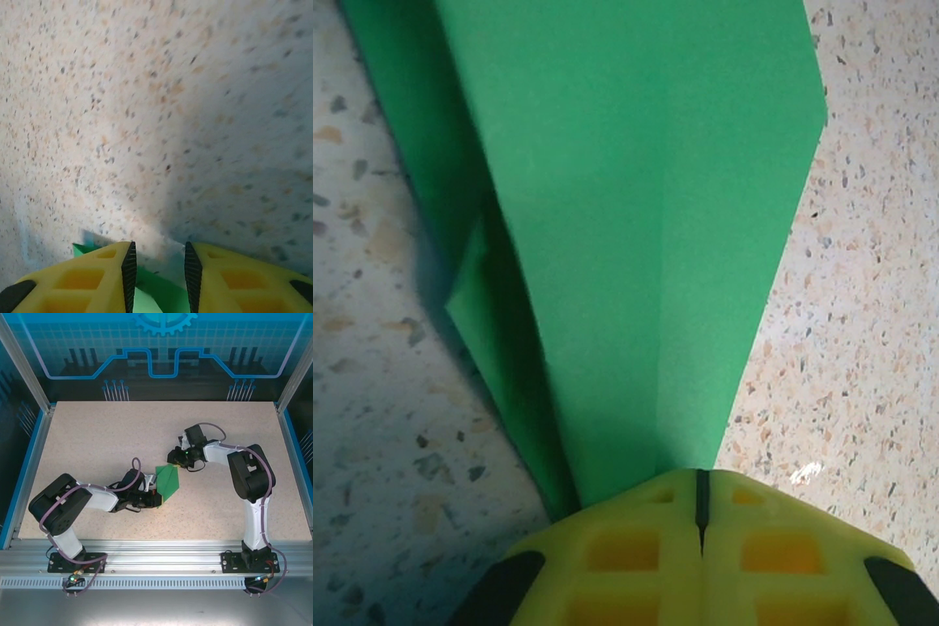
What is the distance between the camera and the paper at <630, 235>?
[1] 3.3 inches [2] 1.0 inches [3] 0.6 inches [4] 1.9 inches

1

Relative to my gripper, is the paper at <630, 235> on the left or the right?
[1] right [2] left

2

To get the paper at <630, 235> straight ahead of the gripper, up or down in its camera view?
[1] down [2] up

2

